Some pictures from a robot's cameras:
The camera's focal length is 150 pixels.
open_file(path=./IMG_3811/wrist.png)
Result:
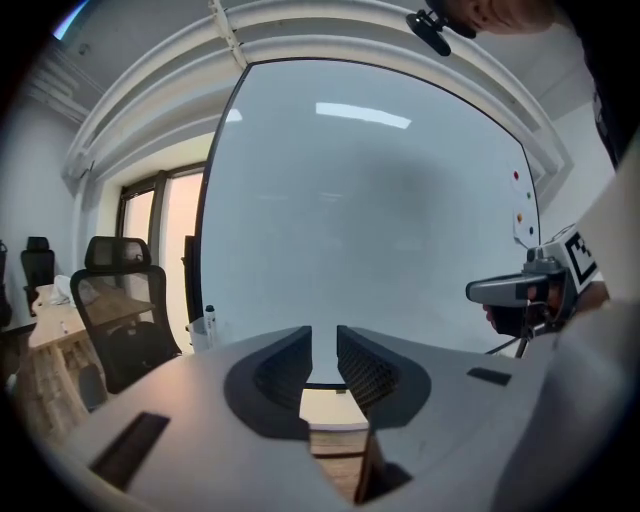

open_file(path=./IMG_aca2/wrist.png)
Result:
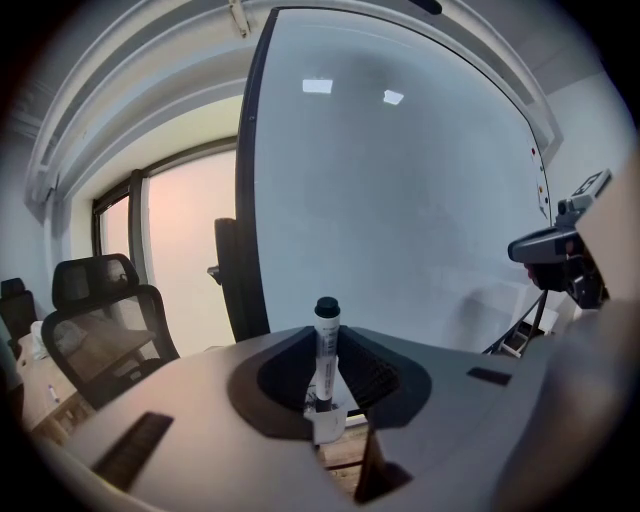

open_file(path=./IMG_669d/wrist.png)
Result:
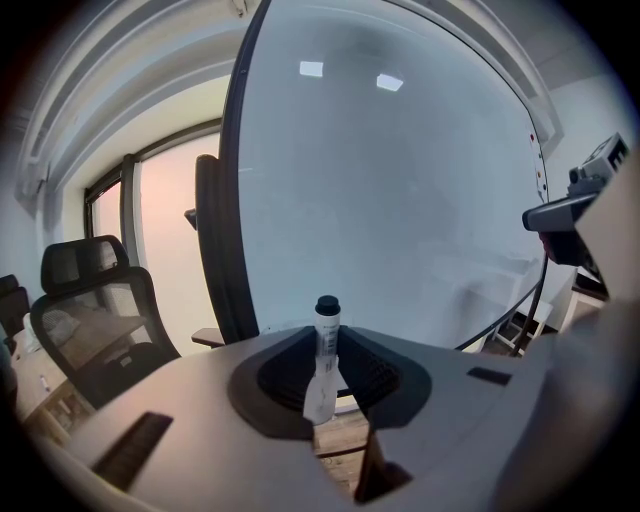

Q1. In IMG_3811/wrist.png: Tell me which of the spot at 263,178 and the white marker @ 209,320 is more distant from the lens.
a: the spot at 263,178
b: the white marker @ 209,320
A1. a

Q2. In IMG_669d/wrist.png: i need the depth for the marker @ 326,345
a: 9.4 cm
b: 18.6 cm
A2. a

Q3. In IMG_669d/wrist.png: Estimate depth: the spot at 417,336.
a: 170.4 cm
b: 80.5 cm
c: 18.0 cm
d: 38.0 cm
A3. c

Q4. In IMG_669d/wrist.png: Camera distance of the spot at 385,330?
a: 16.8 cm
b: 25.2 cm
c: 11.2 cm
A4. a

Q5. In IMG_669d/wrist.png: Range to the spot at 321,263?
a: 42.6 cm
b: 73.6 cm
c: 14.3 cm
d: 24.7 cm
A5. c

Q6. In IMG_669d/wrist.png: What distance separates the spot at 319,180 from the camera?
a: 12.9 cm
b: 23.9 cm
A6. a

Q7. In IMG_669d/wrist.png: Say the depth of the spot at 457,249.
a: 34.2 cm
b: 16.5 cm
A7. b

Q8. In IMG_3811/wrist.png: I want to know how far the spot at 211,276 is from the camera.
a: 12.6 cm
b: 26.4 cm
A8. b

